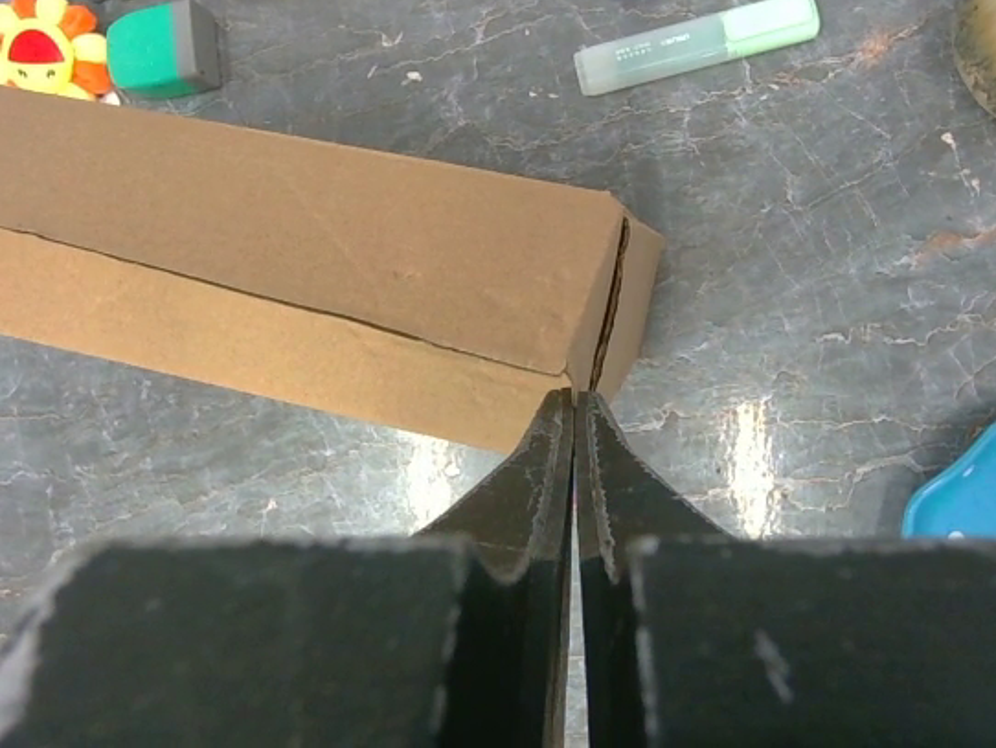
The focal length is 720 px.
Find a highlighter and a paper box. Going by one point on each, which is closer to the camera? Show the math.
Highlighter: at (785, 21), depth: about 33.6 cm
Paper box: at (407, 293), depth: about 17.0 cm
Depths: 17.0 < 33.6
Answer: paper box
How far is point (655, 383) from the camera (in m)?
0.348
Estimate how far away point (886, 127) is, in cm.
34.2
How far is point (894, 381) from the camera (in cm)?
33.4
